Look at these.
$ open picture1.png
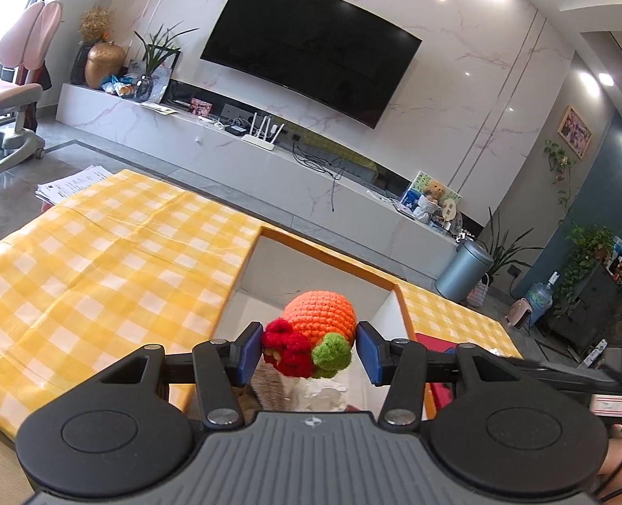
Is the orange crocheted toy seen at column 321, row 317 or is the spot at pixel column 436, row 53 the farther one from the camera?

the spot at pixel column 436, row 53

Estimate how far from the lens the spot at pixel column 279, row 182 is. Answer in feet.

approx. 5.4 ft

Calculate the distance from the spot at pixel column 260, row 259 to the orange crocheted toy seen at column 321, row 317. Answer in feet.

approx. 0.9 ft

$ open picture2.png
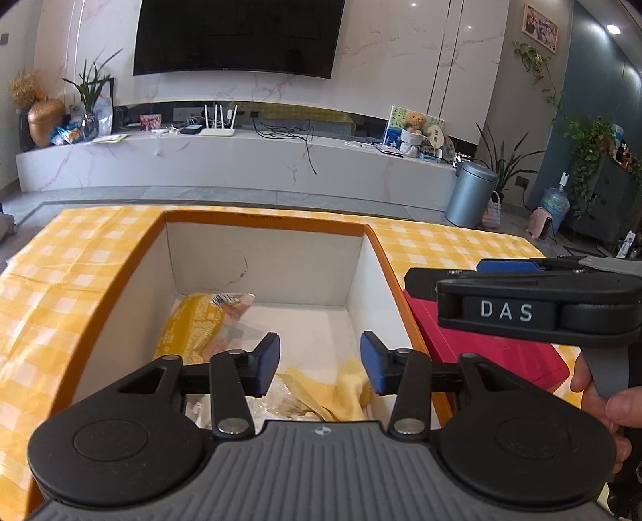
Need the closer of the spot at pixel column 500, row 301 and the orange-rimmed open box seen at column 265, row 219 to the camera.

the spot at pixel column 500, row 301

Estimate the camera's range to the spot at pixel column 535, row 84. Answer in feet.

approx. 4.9 ft

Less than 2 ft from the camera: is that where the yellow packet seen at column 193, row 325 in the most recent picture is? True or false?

true

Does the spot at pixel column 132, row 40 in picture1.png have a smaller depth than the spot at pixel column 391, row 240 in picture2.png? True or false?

false

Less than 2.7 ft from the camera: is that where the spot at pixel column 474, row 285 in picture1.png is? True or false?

false

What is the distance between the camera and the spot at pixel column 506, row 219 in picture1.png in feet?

approx. 6.5 ft

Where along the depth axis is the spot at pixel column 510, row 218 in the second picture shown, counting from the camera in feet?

approx. 6.6 ft

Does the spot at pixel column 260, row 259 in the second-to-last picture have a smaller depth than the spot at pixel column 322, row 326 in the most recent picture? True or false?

false

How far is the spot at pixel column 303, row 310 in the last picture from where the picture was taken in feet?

approx. 1.1 ft

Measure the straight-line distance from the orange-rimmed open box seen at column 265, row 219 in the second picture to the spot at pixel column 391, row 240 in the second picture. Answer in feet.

approx. 0.9 ft

